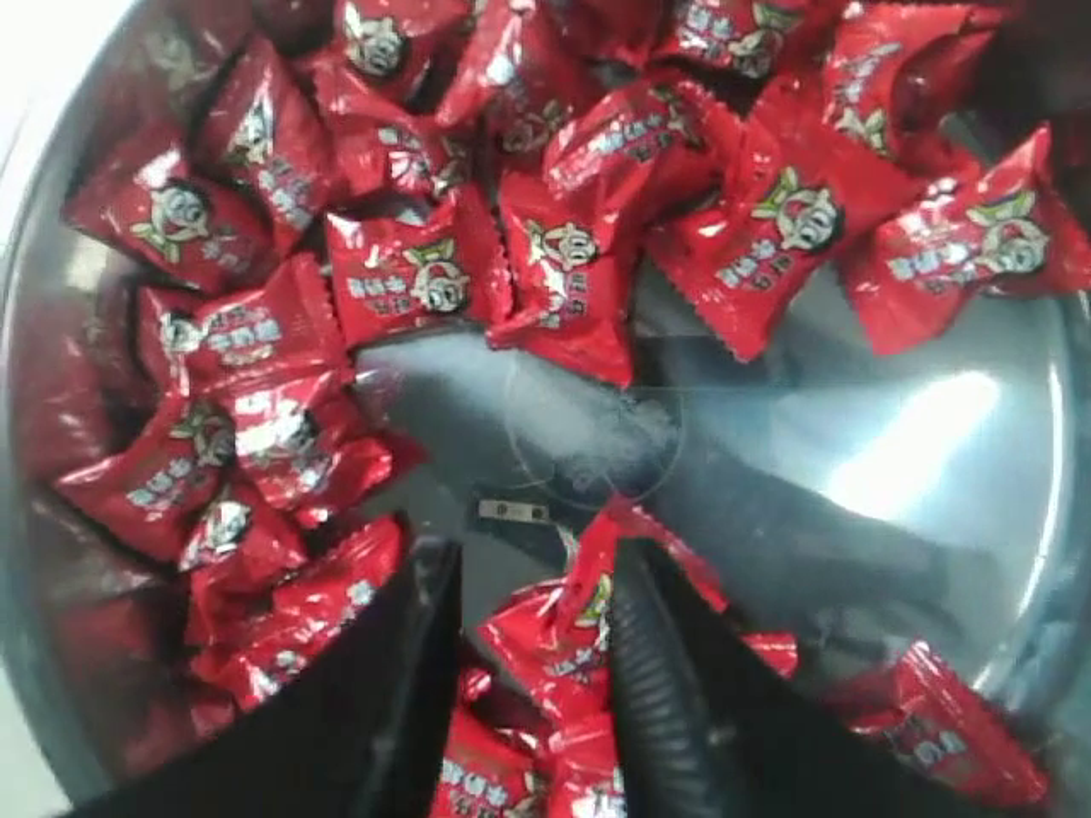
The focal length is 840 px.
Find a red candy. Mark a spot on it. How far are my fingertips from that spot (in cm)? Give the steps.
Where the fingertips would meet: pixel (539, 597), depth ≈ 12.0 cm
Red candy: pixel (202, 348), depth ≈ 17.7 cm
Ahead = object depth - fingertip depth = 17.7 - 12.0 = 5.7 cm
Right of the fingertips ≈ -7.1 cm
Down from the fingertips ≈ -3.7 cm
Distance = sqrt(ahead^2 + right^2 + down^2) = sqrt(5.7^2 + (-7.1)^2 + (-3.7)^2) = 9.8 cm
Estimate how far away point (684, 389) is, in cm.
17.3
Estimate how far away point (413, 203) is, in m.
0.17
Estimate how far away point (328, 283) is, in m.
0.18
